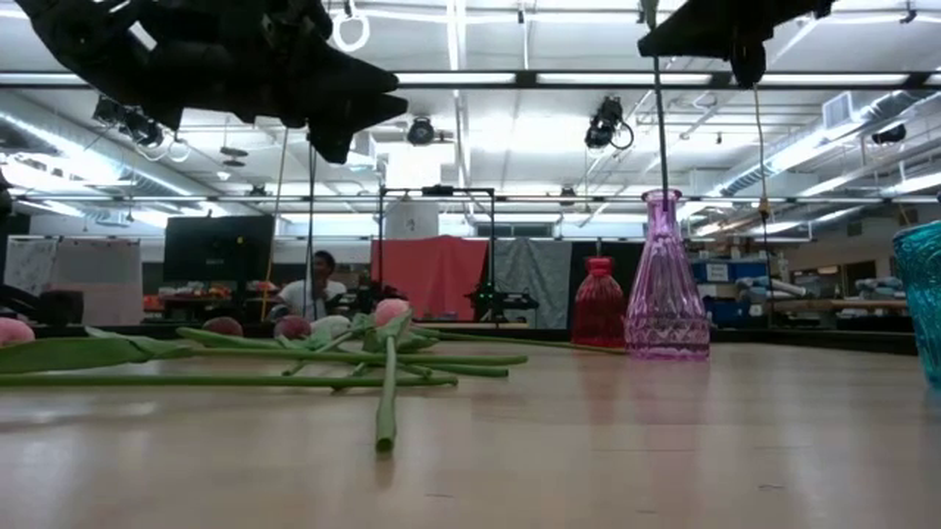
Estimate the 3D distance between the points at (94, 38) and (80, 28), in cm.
1.4
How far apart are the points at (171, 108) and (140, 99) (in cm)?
2.2
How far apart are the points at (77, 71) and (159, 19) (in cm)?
7.6
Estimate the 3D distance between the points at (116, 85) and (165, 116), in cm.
4.2
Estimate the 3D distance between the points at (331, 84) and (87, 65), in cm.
20.0
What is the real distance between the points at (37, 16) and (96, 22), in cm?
5.6
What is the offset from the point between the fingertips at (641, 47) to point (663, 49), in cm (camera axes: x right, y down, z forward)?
1.5, 0.8, -1.4
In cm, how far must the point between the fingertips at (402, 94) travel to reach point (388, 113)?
2.3
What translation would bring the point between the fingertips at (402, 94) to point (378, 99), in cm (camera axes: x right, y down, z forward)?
-2.3, -0.4, 2.1
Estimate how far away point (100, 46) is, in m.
0.370
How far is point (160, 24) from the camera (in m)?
0.402
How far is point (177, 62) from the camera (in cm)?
38.3
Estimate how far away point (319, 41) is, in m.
0.364
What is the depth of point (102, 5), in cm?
37.3
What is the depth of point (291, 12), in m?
0.388
